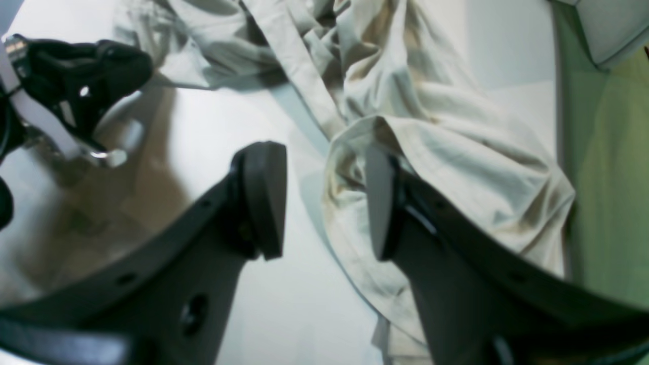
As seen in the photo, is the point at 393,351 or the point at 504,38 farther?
the point at 504,38

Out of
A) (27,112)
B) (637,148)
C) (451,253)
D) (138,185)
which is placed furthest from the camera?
(637,148)

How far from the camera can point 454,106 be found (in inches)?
9.66

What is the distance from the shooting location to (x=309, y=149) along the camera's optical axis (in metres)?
0.251

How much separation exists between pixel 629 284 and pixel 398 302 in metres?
0.230

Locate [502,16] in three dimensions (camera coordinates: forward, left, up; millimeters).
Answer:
(345, -222, 209)

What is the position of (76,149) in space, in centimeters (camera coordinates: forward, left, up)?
(18.2, 16.5, 2.2)

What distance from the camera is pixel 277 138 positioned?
250 mm

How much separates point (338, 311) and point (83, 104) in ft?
0.764

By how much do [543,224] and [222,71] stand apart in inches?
13.20

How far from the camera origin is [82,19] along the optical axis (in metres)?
0.259

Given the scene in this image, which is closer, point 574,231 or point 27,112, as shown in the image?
point 27,112

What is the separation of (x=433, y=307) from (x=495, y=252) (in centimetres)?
2.4

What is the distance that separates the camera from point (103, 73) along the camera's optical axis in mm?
190

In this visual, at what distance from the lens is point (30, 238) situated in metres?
0.200

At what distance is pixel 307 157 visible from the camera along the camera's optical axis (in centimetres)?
24.9

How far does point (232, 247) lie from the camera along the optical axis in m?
0.087

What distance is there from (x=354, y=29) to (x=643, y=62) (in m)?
0.408

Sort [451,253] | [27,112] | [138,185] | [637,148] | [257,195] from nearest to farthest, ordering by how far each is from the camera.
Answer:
[451,253] < [257,195] < [27,112] < [138,185] < [637,148]

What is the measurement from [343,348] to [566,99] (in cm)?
35.9

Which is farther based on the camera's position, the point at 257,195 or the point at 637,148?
the point at 637,148

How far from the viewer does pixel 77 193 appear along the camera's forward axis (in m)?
0.213

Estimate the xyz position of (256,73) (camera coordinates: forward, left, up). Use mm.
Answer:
(266, 66, 105)
